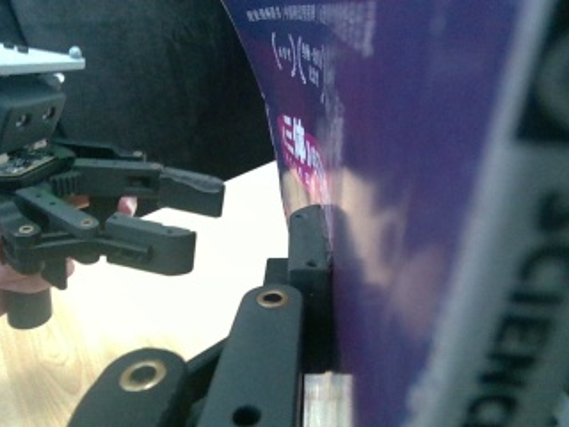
closer to viewer the spot at pixel (x=32, y=271) vs the spot at pixel (x=146, y=335): the spot at pixel (x=32, y=271)
the spot at pixel (x=201, y=66) minus the spot at pixel (x=178, y=289) depth: 831 millimetres
the spot at pixel (x=178, y=180) vs the spot at pixel (x=57, y=321) nearer: the spot at pixel (x=178, y=180)
the spot at pixel (x=214, y=82) observed depth: 1275 millimetres
distance between the spot at pixel (x=201, y=66) and the spot at pixel (x=178, y=180): 1106 millimetres
range the spot at pixel (x=178, y=289) to the spot at pixel (x=32, y=271): 241 millimetres
the spot at pixel (x=57, y=321) distance from the spot at pixel (x=146, y=335): 97 millimetres
